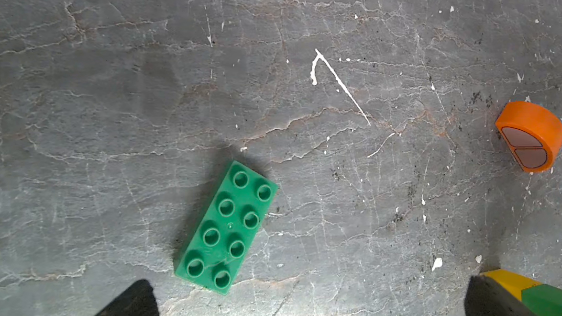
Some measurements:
To fit around the loose green brick, the fingers should spread 1.2 inches.
The loose green brick and the orange cap differ in depth, and the closer of them is the loose green brick.
